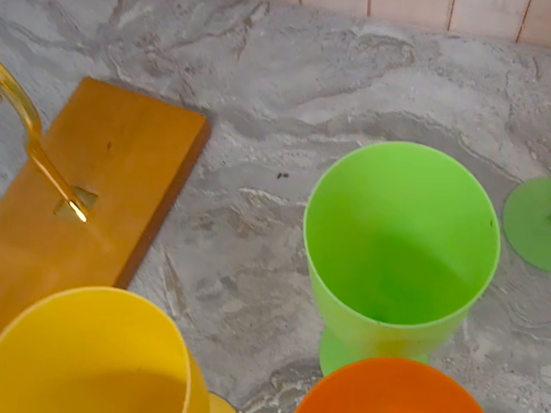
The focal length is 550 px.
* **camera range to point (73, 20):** 57cm.
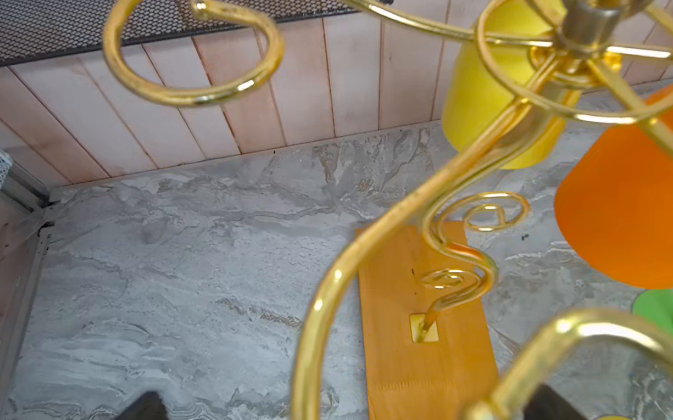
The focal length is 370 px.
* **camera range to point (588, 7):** 9cm.
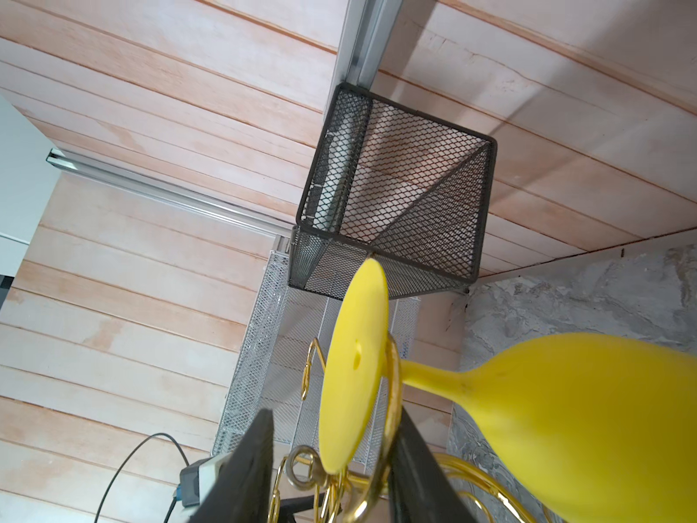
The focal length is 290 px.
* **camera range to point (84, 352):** 54cm.
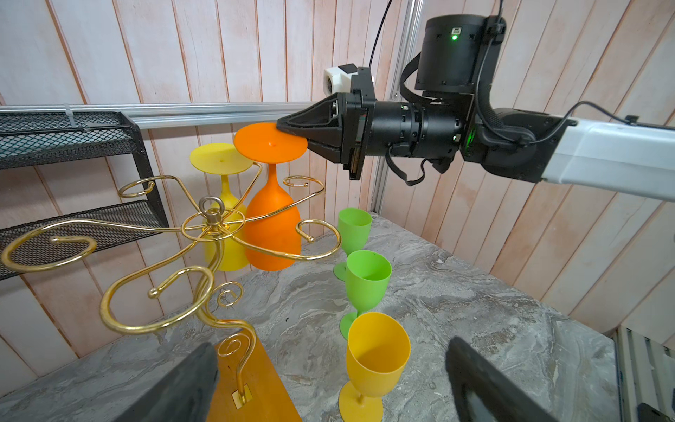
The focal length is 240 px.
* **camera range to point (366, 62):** 67cm.
